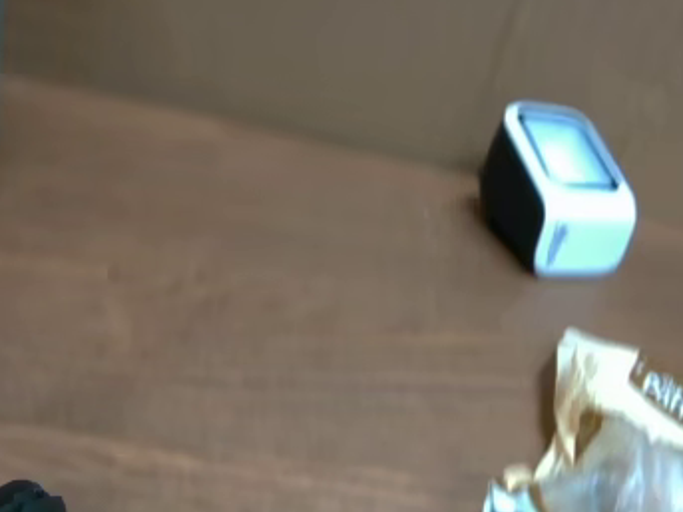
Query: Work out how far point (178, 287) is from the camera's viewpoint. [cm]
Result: 37.7 cm
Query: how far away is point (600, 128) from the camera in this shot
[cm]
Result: 60.5 cm
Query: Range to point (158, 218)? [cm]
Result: 43.5 cm
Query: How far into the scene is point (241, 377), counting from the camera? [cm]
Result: 32.7 cm
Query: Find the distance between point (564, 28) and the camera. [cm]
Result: 55.9 cm
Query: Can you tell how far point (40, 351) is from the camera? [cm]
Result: 31.2 cm
